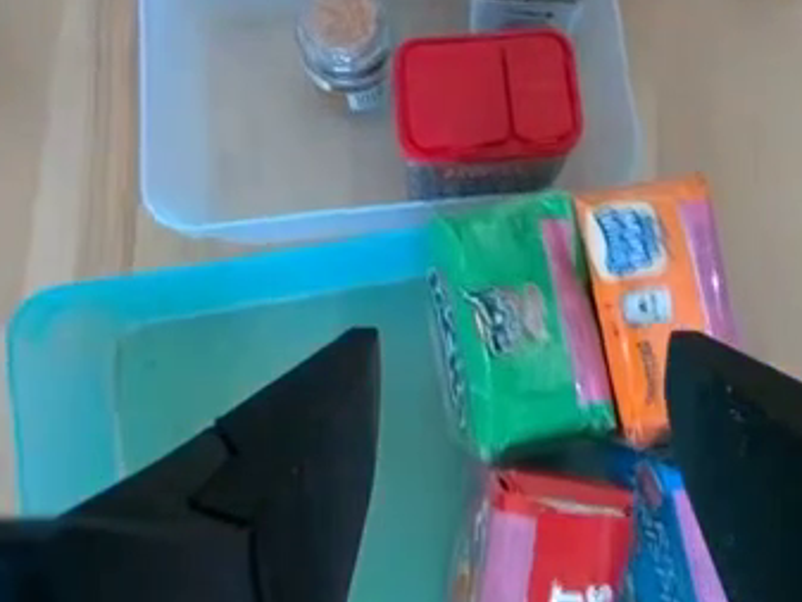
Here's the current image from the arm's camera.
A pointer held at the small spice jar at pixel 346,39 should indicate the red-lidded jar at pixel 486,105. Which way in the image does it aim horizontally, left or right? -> right
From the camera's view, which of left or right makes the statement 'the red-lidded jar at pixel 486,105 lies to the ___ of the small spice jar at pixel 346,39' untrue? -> left
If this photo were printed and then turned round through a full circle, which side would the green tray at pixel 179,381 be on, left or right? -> left
